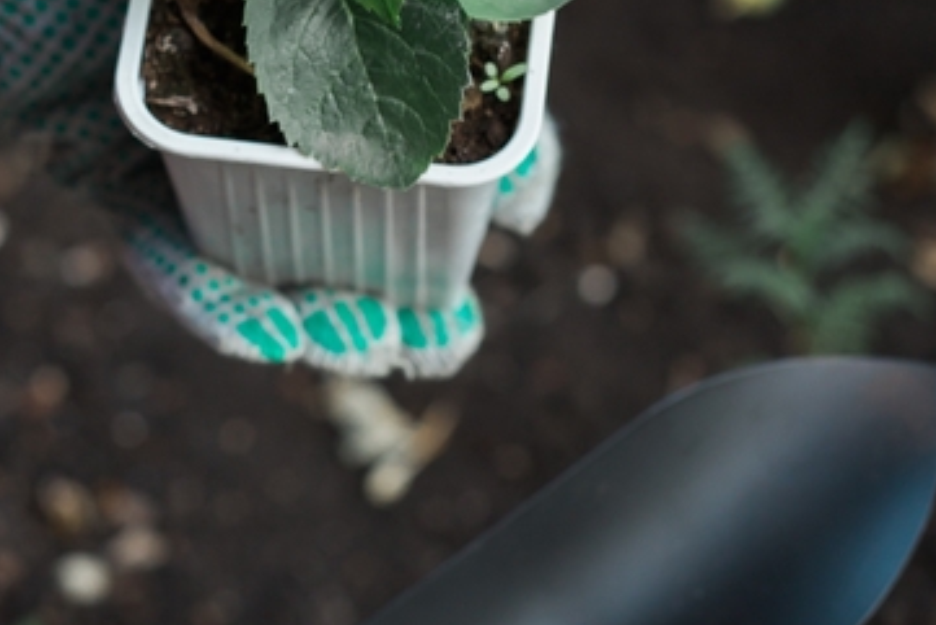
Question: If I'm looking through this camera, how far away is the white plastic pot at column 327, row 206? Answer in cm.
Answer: It's about 68.8 cm away.

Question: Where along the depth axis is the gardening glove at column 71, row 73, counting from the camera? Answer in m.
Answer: Around 0.755 m.

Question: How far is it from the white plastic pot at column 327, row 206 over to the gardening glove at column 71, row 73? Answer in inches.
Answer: Somewhere around 3.9 in.

